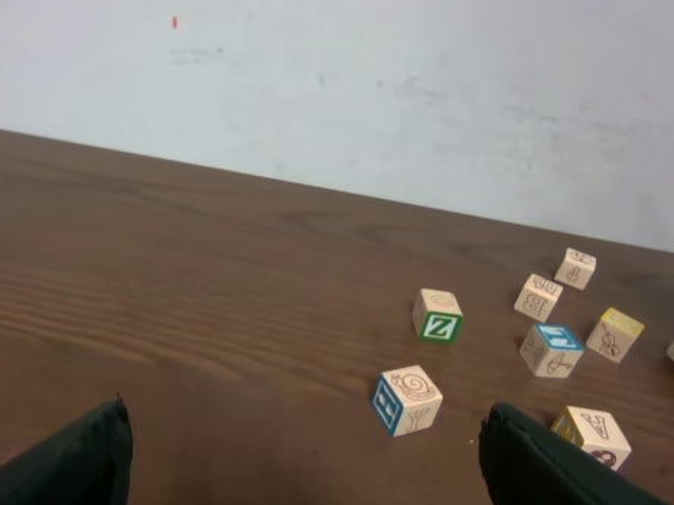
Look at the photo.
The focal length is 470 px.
am i left of the blue-faced cube at 553,348
Options: Yes | No
Yes
lateral delta fingertips to the animal block at 438,310
Options: left by 0.102 metres | right by 0.102 metres
right by 0.102 metres
Still short of the animal block at 438,310 after the jaws advance 0.58 metres straight ahead?
Options: No | Yes
No
What depth would a depth sensor at the camera report for the blue-faced cube at 553,348?
Options: 0.127 metres | 0.211 metres | 0.583 metres | 0.351 metres
0.351 metres
How far do the fingertips need to slide left or right to match up with the ball block at 540,295?
Options: left by 0.209 metres | right by 0.209 metres
right by 0.209 metres
With 0.14 metres more along my pointing direction, would I still be short of the ball block at 540,295?
Options: Yes | No
Yes
